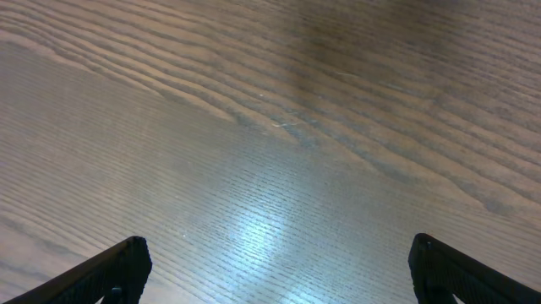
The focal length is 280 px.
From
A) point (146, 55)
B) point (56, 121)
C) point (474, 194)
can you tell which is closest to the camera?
point (474, 194)

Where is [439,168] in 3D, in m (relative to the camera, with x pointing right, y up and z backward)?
(0.138, -0.013, -0.225)

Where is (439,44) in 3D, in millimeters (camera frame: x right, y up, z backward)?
(134, 87, -217)

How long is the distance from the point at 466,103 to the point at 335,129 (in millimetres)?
105

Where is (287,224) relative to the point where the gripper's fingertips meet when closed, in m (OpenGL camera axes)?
(0.015, -0.032, -0.156)

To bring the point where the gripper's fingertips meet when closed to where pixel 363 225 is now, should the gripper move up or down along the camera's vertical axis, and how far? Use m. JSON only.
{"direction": "down", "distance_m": 0.030}

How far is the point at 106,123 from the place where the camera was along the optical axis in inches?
10.77

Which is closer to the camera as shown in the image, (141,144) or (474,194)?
(474,194)

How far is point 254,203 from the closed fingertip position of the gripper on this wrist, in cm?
16.1

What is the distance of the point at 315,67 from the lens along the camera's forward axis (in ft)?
0.77

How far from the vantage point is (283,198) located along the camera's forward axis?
9.82 inches

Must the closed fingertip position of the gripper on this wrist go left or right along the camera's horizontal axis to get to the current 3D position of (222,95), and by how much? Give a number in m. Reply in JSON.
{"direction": "left", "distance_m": 0.045}

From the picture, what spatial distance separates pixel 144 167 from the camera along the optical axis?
0.27 metres

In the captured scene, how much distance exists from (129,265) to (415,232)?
226mm

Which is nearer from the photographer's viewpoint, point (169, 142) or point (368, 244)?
point (368, 244)

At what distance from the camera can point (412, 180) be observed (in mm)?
230

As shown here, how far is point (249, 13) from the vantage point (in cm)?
24.0

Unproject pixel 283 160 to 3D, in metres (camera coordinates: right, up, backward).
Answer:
(0.010, -0.006, -0.246)

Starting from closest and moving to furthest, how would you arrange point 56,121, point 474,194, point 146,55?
point 474,194, point 146,55, point 56,121

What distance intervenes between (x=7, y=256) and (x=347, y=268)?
0.38m

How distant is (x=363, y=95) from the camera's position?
0.23 metres

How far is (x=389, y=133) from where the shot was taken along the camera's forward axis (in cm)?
22.9

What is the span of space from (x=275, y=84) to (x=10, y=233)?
0.34m

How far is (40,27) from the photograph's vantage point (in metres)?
0.28

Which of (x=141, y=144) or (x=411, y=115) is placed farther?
(x=141, y=144)

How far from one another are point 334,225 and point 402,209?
6.0 centimetres

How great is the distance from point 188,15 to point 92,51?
0.11m
